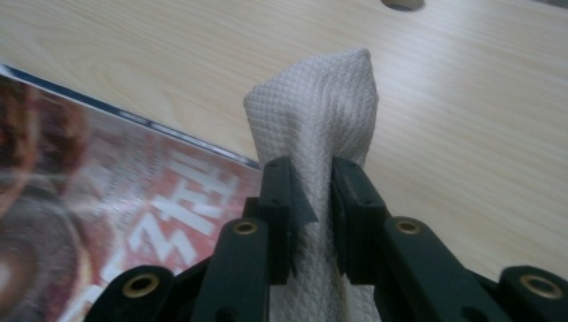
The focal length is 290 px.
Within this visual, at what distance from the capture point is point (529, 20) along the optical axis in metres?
0.307

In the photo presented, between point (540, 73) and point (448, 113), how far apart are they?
0.112 m

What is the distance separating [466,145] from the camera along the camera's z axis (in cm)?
21.4

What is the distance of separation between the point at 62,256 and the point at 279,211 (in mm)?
151

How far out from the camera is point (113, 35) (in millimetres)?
285

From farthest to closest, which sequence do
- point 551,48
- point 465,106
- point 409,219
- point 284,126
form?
1. point 551,48
2. point 465,106
3. point 284,126
4. point 409,219

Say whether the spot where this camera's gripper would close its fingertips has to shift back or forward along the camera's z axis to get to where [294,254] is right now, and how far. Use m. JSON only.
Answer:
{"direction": "back", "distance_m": 0.028}

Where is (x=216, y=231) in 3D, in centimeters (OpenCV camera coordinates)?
(-3.8, 4.0, 16.7)

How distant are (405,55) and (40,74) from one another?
32.7 cm

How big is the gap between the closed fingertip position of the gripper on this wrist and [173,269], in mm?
95

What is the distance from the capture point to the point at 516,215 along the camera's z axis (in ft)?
0.601

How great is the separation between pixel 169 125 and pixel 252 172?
0.079 meters

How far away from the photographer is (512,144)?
215 millimetres

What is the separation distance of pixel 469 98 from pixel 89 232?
0.957 ft

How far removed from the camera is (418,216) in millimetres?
182

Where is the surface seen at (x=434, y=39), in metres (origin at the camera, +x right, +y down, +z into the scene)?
(0.150, -0.120, 0.286)

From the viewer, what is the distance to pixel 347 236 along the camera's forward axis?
0.249ft

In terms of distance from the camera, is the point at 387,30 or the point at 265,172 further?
the point at 387,30

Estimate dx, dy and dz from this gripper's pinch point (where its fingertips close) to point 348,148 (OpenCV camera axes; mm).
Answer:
(17, -12, 3)

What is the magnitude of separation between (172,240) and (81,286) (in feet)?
0.159

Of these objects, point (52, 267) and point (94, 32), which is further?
point (94, 32)

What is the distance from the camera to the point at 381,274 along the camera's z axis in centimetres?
7.1

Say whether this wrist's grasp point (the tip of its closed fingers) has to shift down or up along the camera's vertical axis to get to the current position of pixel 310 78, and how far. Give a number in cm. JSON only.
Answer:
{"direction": "up", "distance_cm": 3.8}

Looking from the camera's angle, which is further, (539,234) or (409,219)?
(539,234)

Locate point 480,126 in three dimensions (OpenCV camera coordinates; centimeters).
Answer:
(15.2, -2.6, 22.4)

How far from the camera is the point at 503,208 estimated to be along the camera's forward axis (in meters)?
0.185

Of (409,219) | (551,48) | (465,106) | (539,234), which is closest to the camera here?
(409,219)
